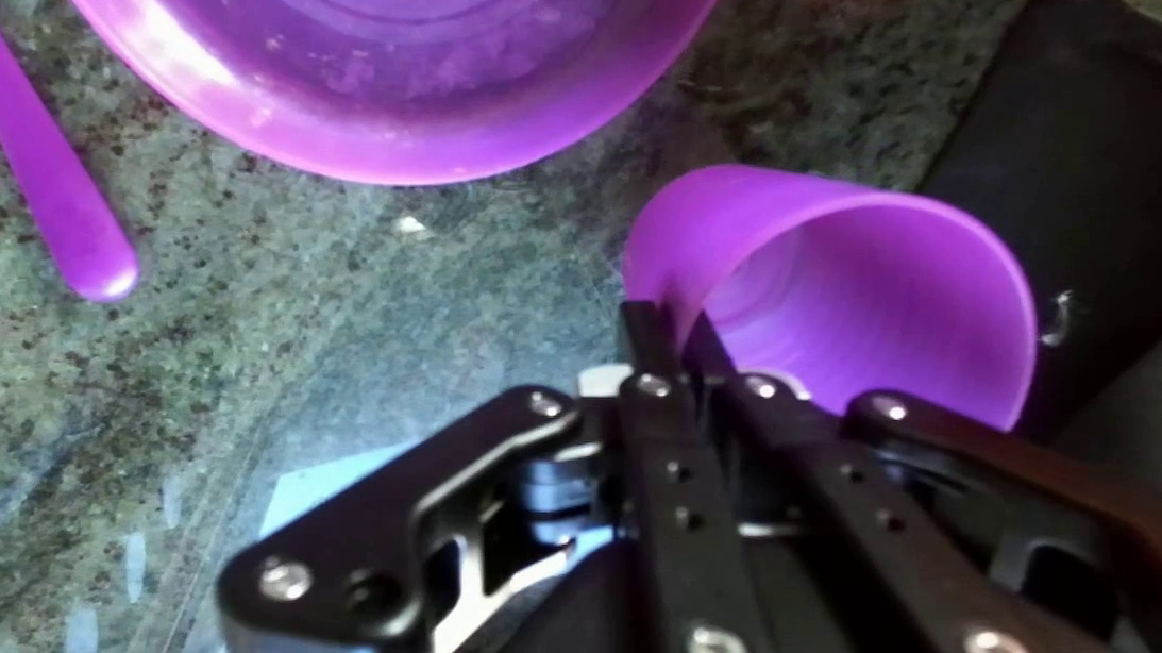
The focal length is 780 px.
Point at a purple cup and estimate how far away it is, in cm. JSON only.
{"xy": [857, 285], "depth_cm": 20.2}
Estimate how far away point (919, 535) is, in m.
0.086
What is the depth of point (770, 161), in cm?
24.4
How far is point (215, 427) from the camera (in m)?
0.259
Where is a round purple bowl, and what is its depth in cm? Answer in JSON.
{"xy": [404, 33], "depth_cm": 21.9}
